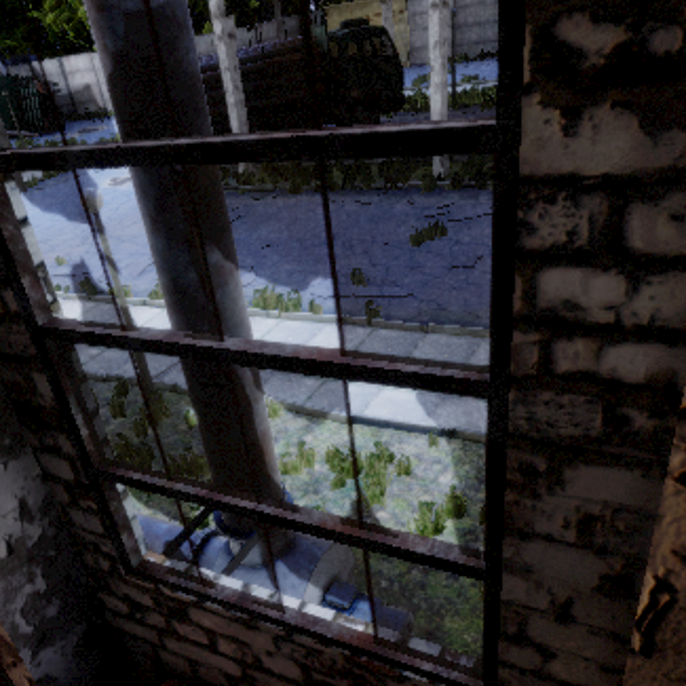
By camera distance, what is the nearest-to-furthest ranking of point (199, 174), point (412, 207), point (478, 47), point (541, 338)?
point (541, 338)
point (199, 174)
point (412, 207)
point (478, 47)

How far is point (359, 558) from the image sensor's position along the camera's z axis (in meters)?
7.36

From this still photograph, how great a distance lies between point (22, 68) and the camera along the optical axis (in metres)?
50.3

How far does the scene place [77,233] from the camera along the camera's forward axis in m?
21.8

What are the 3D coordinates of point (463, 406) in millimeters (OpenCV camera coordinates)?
(1722, 995, 10002)

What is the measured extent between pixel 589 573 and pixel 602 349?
1105 mm

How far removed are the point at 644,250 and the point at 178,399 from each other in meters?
9.65

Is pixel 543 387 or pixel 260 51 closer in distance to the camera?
pixel 543 387

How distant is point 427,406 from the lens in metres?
10.1

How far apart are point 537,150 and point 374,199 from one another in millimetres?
18592

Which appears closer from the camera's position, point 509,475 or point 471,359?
point 509,475

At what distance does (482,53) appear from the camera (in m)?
45.4

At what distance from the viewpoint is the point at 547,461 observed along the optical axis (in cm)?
285

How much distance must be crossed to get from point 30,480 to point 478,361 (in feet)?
25.9

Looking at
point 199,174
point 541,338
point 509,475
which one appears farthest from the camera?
point 199,174

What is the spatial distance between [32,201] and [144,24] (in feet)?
84.9

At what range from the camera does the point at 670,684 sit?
205cm

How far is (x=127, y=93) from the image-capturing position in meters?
4.21

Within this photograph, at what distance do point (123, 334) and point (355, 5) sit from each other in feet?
160

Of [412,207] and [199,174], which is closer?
[199,174]

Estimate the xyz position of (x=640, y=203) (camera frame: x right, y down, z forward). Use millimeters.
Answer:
(920, -406, 2314)

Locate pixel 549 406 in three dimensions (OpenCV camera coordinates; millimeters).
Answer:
(807, 272, 2740)

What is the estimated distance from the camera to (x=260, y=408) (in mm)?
5307
